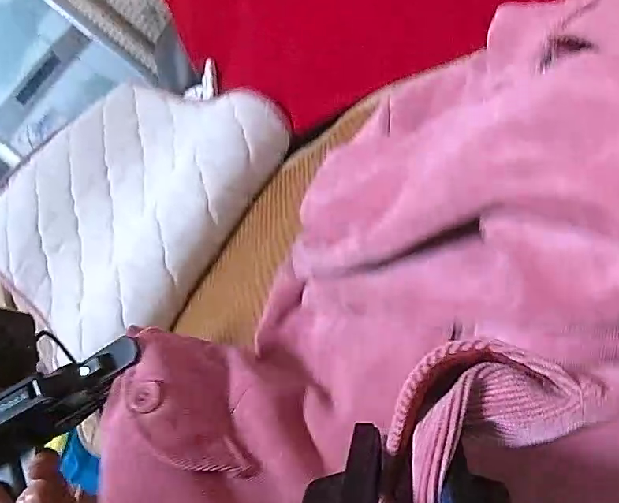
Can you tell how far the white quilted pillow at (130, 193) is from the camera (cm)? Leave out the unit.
87.4
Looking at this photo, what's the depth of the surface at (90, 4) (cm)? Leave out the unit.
120.1
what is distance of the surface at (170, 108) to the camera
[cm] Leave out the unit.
96.0
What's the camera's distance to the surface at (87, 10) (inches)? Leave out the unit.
46.8
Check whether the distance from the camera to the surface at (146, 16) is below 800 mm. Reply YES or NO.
NO
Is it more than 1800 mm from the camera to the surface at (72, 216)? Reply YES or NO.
NO
